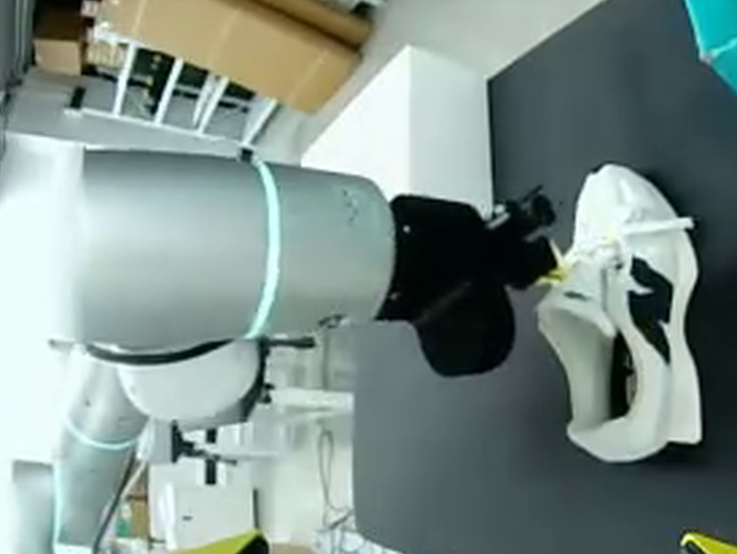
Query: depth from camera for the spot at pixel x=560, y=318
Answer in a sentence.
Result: Measured from the camera, the spot at pixel x=560, y=318 is 47.1 cm away.
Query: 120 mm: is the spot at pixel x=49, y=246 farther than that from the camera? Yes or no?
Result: Yes.
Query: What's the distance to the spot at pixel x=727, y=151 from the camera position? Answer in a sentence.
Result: From where the picture was taken, the spot at pixel x=727, y=151 is about 44.8 cm away.
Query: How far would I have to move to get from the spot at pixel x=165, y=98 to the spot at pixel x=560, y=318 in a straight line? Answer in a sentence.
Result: Between the spot at pixel x=165, y=98 and the spot at pixel x=560, y=318, the distance is 473.6 cm.
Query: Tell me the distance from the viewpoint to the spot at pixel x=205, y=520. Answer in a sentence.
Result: The spot at pixel x=205, y=520 sits 356.5 cm from the camera.
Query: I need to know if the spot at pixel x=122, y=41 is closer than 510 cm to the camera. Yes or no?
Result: Yes.
